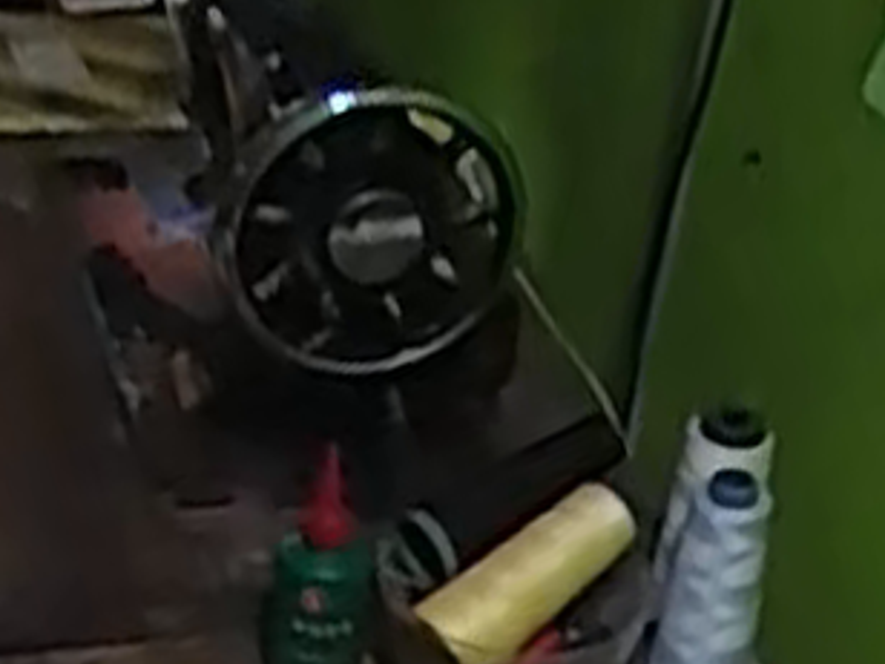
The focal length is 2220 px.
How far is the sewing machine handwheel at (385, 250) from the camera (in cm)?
99.2
